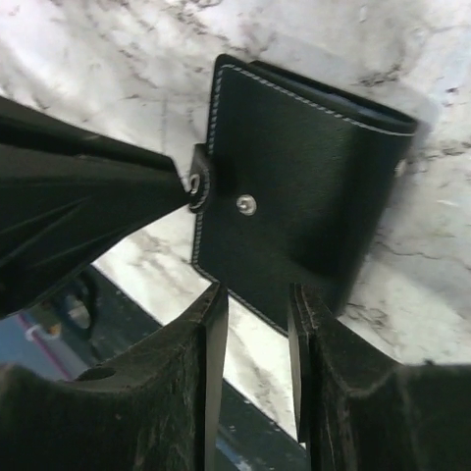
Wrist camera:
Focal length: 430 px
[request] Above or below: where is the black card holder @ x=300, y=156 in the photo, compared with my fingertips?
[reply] above
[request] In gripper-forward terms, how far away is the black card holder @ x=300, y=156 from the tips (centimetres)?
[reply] 3.7 cm
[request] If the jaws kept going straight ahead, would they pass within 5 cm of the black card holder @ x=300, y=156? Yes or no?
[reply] yes
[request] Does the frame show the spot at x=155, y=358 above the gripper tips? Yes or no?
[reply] no
